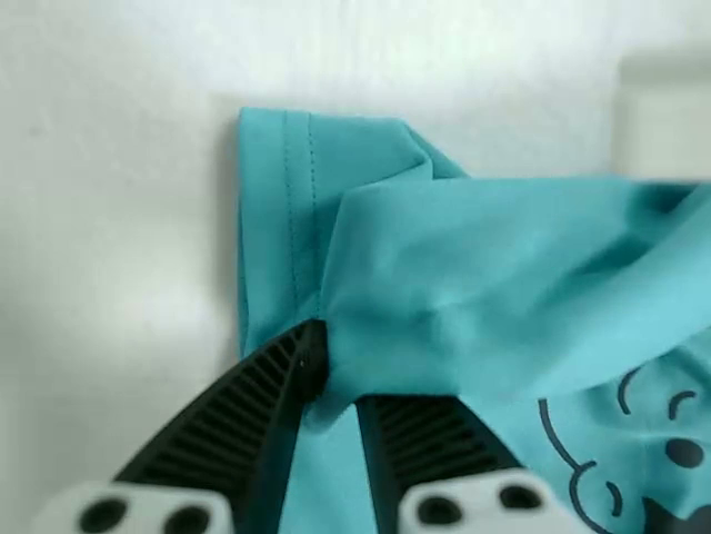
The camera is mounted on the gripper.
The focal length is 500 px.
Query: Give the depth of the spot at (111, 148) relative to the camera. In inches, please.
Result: It's 6.1 inches away.
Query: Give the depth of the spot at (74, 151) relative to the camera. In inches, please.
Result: It's 6.1 inches away.
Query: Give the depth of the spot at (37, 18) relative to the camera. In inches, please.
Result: It's 5.8 inches away.
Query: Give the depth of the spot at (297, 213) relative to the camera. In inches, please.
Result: It's 5.8 inches away.
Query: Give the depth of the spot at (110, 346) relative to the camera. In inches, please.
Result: It's 6.7 inches away.
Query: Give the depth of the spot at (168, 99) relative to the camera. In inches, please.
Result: It's 6.0 inches away.
